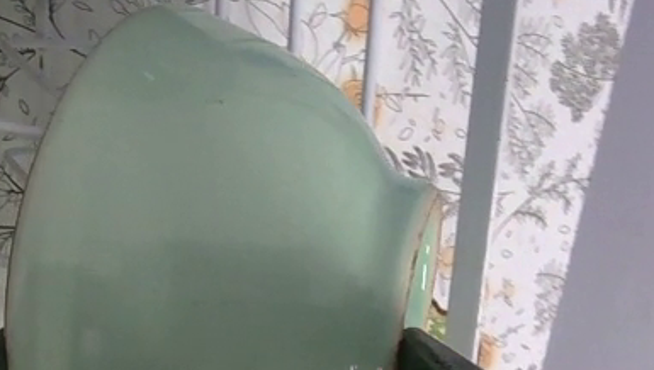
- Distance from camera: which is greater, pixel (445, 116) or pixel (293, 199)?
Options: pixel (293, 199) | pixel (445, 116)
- pixel (445, 116)
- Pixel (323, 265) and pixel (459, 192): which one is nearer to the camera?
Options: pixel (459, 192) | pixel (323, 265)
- pixel (323, 265)
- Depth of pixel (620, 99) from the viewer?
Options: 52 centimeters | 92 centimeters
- 52 centimeters
